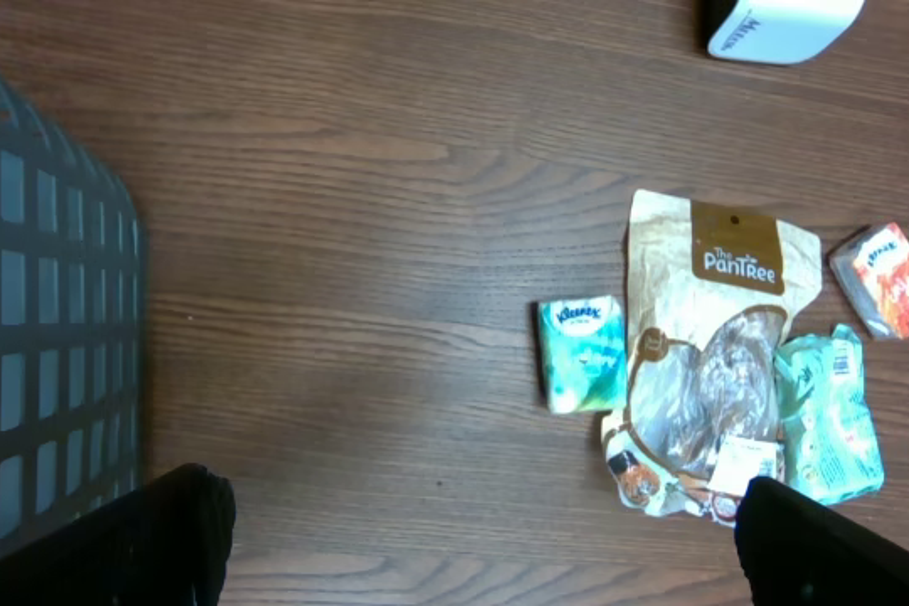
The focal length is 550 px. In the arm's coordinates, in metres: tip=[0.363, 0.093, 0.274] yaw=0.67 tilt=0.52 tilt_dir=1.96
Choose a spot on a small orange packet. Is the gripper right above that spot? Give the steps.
Small orange packet: pixel (889, 287)
Where the gripper would land: (413, 372)
Gap right in the image ~ 0.349 m
Gap up in the image ~ 0.063 m
Image right, in the arm's axes = (cos(yaw), sin(yaw)) = (cos(0.67), sin(0.67)) = (0.784, 0.621)
Image up, in the arm's axes = (-sin(yaw), cos(yaw)) = (-0.621, 0.784)
Move = gap right * image right + gap up * image up = 0.349 * (0.784, 0.621) + 0.063 * (-0.621, 0.784) = (0.234, 0.266) m
Target = tip + move = (0.363, 0.093) + (0.234, 0.266) = (0.597, 0.359) m
Length of the move = sqrt(0.234**2 + 0.266**2) = 0.354 m
Lined up (within 0.02 m)? 0.354 >= 0.02, so no
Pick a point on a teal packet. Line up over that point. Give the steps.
Teal packet: pixel (834, 453)
Where the gripper would land: (413, 372)
Gap right in the image ~ 0.301 m
Gap up in the image ~ -0.058 m
Image right, in the arm's axes = (cos(yaw), sin(yaw)) = (cos(0.67), sin(0.67)) = (0.784, 0.621)
Image up, in the arm's axes = (-sin(yaw), cos(yaw)) = (-0.621, 0.784)
Move = gap right * image right + gap up * image up = 0.301 * (0.784, 0.621) + (-0.058) * (-0.621, 0.784) = (0.272, 0.141) m
Target = tip + move = (0.363, 0.093) + (0.272, 0.141) = (0.635, 0.234) m
Length of the move = sqrt(0.272**2 + 0.141**2) = 0.306 m
Lined up before the move (within 0.02 m)? 0.306 >= 0.02, so no
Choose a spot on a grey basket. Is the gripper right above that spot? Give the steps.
Grey basket: pixel (41, 238)
Where the gripper would land: (413, 372)
Gap right in the image ~ -0.145 m
Gap up in the image ~ 0.062 m
Image right, in the arm's axes = (cos(yaw), sin(yaw)) = (cos(0.67), sin(0.67)) = (0.784, 0.621)
Image up, in the arm's axes = (-sin(yaw), cos(yaw)) = (-0.621, 0.784)
Move = gap right * image right + gap up * image up = -0.145 * (0.784, 0.621) + 0.062 * (-0.621, 0.784) = (-0.152, -0.041) m
Target = tip + move = (0.363, 0.093) + (-0.152, -0.041) = (0.211, 0.052) m
Length of the move = sqrt((-0.152)**2 + (-0.041)**2) = 0.157 m
Lined up (within 0.02 m)? 0.157 >= 0.02, so no
